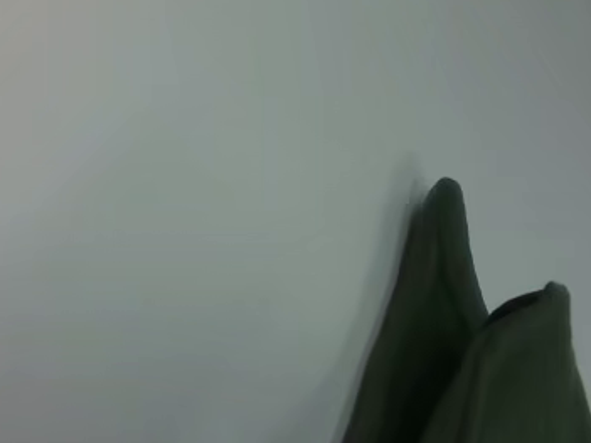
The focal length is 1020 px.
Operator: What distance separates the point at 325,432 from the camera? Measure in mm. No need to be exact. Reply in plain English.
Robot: It's roughly 228 millimetres from the lens.
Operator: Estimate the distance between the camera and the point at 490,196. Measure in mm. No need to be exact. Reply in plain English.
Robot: Close to 372 millimetres.
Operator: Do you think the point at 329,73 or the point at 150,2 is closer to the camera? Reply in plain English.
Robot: The nearer one is the point at 150,2.
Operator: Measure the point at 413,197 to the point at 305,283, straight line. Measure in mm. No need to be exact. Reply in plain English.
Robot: Around 83 millimetres, point to point.
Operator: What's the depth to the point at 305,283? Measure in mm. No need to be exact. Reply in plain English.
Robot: Somewhere near 235 millimetres.
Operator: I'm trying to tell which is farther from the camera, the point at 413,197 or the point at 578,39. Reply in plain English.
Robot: The point at 578,39 is the more distant one.
